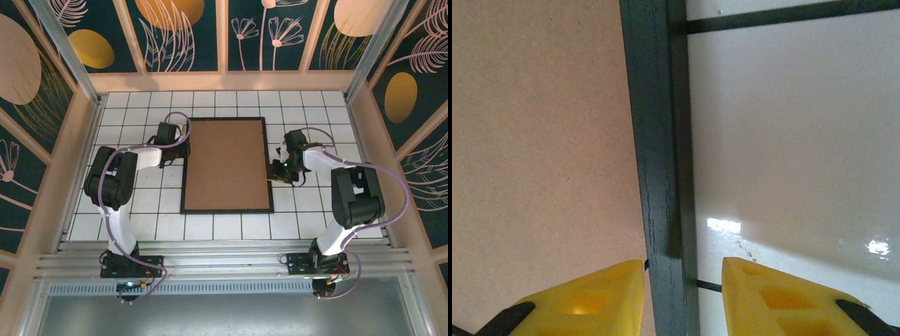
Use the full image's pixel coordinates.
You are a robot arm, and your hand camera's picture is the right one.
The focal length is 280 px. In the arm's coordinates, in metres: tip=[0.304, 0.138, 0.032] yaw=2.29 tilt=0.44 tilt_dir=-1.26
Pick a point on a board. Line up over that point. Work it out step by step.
Board: at (544, 141)
Going straight down, the gripper lands at: (688, 262)
Gap right in the image ~ -0.076 m
Gap up in the image ~ 0.038 m
Image right, in the arm's axes = (cos(yaw), sin(yaw)) = (cos(2.29), sin(2.29)) = (-0.659, 0.752)
Image up, in the arm's axes = (-sin(yaw), cos(yaw)) = (-0.752, -0.659)
Move = gap right * image right + gap up * image up = -0.076 * (-0.659, 0.752) + 0.038 * (-0.752, -0.659) = (0.022, -0.082) m
New position = tip + move = (0.304, 0.138) + (0.022, -0.082) = (0.326, 0.056) m
Length of the move = sqrt(0.022**2 + (-0.082)**2) = 0.085 m
Lined up to begin with (within 0.02 m)? 0.085 >= 0.02, so no
